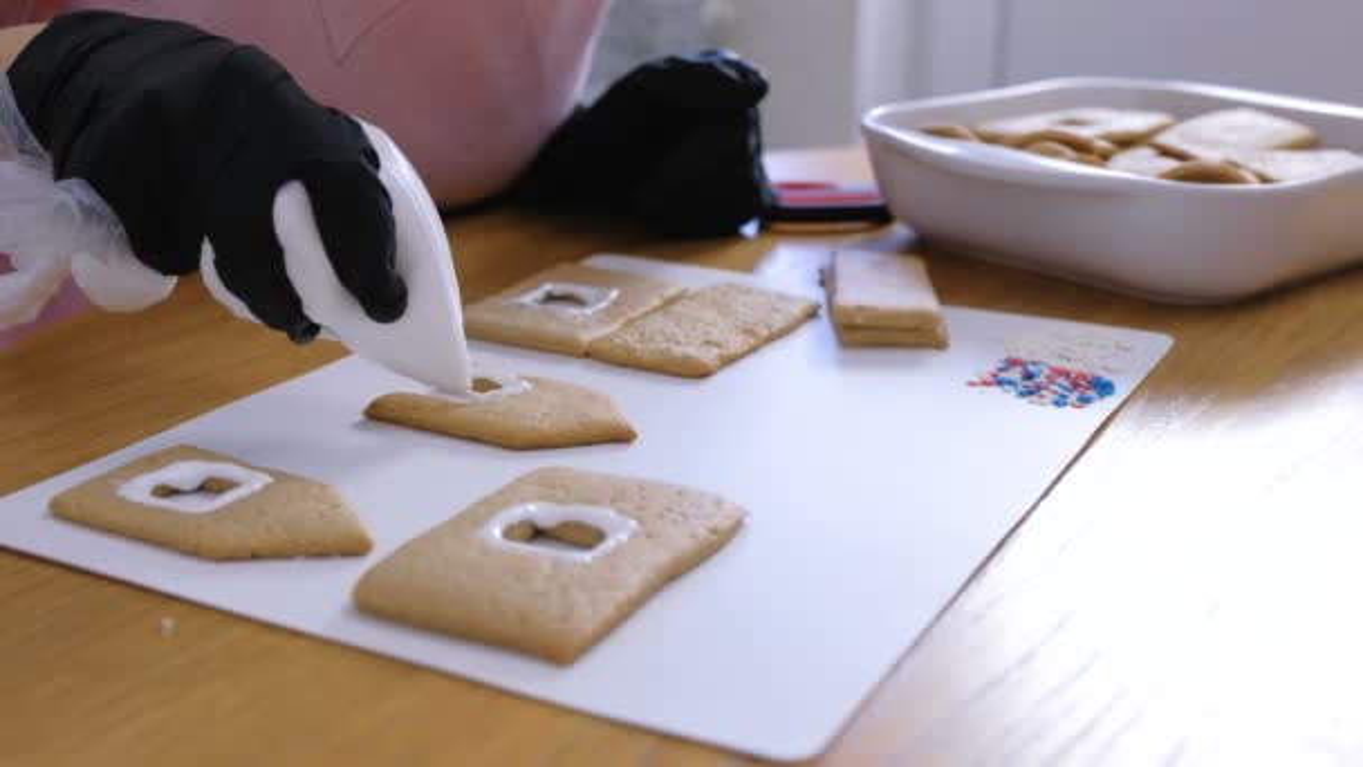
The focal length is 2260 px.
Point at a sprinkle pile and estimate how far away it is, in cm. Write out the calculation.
Pixel: (1045, 382)
Opposite edges: (967, 382), (1115, 391)
Size in the image = sqrt((1115 - 967)^2 + (391 - 382)^2) = 148 px
Physical size ≈ 5.9 cm
Distance from the camera = focal length * physical size / size in the image = 2260 * 5.9 / 148 = 90.1 cm
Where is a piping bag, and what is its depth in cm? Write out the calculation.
Pixel: (415, 263)
Opposite edges: (276, 196), (469, 364)
Size in the image = sqrt((469 - 276)^2 + (364 - 196)^2) = 256 px
Physical size ≈ 8.8 cm
Distance from the camera = focal length * physical size / size in the image = 2260 * 8.8 / 256 = 77.7 cm
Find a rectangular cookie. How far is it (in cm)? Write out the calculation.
Pixel: (548, 561)
Opposite edges: (355, 602), (745, 516)
Size in the image = sqrt((745 - 355)^2 + (602 - 516)^2) = 399 px
Physical size ≈ 12.6 cm
Distance from the camera = focal length * physical size / size in the image = 2260 * 12.6 / 399 = 71.4 cm
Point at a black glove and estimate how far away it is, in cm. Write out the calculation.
Pixel: (207, 155)
Opposite edges: (32, 43), (404, 285)
Size in the image = sqrt((404 - 32)^2 + (285 - 43)^2) = 444 px
Physical size ≈ 15.4 cm
Distance from the camera = focal length * physical size / size in the image = 2260 * 15.4 / 444 = 78.4 cm
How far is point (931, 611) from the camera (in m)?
0.71
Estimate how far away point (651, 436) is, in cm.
84.4
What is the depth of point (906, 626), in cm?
69.8
